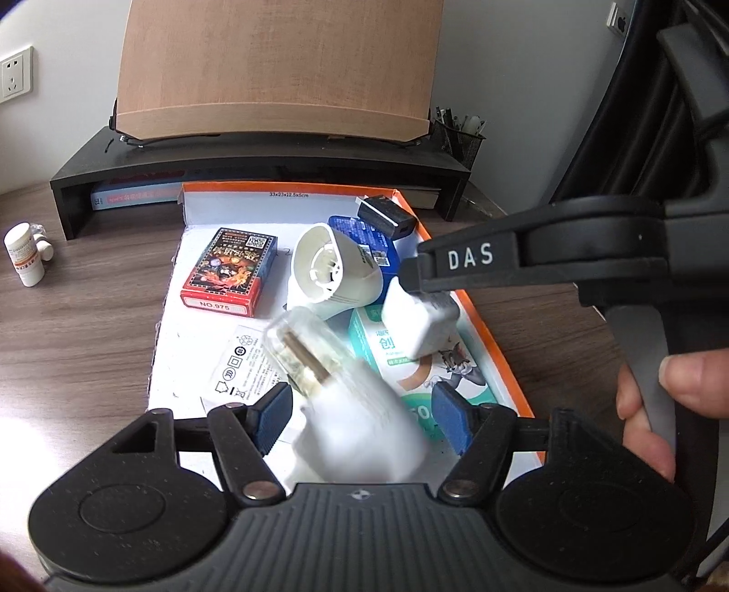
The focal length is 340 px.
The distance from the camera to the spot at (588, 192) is 64cm.
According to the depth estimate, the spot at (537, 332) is 31cm from the camera.
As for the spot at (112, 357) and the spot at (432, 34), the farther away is the spot at (432, 34).
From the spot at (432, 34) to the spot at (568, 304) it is 39cm.
